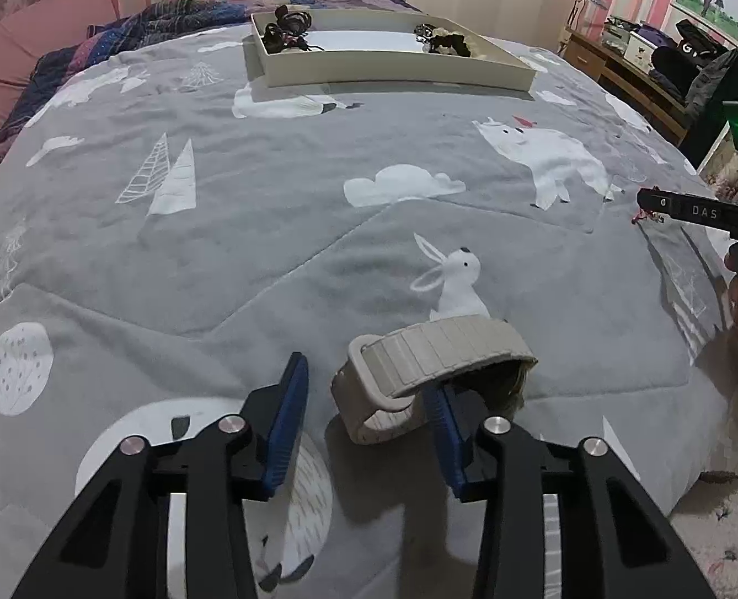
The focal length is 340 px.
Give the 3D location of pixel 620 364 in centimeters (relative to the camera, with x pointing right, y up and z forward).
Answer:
(14.3, -3.9, 15.2)

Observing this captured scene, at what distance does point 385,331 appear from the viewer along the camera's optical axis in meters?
0.150

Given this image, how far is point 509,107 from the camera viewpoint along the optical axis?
12.01 inches

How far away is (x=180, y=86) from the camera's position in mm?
259

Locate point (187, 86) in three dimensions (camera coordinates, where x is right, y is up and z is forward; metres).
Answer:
(-0.185, 0.213, 0.259)

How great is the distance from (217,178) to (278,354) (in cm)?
12.5

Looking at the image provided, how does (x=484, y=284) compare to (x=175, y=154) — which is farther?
(x=175, y=154)

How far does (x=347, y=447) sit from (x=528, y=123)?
1.109 feet

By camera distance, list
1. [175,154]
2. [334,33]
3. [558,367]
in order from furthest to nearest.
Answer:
1. [334,33]
2. [175,154]
3. [558,367]

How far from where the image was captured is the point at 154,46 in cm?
34.0

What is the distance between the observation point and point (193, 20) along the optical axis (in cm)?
101.7

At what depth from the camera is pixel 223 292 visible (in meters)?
0.149

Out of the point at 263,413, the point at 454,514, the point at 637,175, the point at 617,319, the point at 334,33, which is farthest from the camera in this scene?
the point at 334,33

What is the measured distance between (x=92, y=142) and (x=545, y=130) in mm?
438

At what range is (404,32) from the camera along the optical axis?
427 millimetres

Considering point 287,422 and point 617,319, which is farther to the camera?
point 617,319

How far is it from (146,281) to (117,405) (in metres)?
0.064

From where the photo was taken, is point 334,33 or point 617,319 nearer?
point 617,319

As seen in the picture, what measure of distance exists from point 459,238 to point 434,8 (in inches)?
102.60

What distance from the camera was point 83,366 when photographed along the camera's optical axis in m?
0.117

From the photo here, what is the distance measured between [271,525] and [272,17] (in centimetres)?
56.1

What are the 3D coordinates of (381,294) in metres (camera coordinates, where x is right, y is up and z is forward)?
(0.006, 0.002, 0.160)

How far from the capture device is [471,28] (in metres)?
1.925
